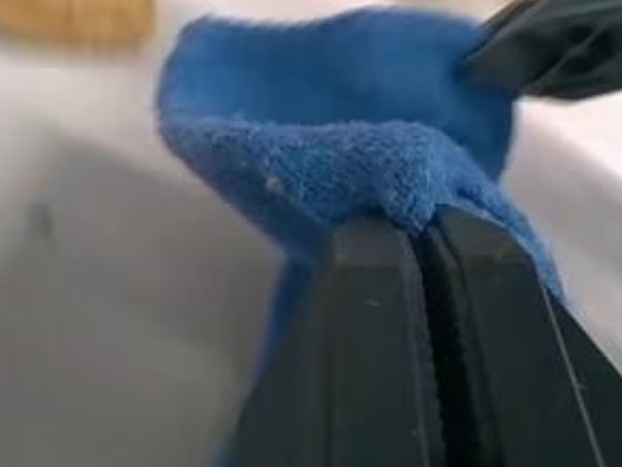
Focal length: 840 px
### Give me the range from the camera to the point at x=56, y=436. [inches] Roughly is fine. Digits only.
6

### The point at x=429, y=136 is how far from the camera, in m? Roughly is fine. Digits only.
0.10

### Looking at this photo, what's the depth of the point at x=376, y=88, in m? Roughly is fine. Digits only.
0.20

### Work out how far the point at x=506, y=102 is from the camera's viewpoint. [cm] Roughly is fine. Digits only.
22

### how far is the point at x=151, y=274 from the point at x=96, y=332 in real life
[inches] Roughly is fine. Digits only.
1

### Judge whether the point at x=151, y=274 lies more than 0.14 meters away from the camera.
yes

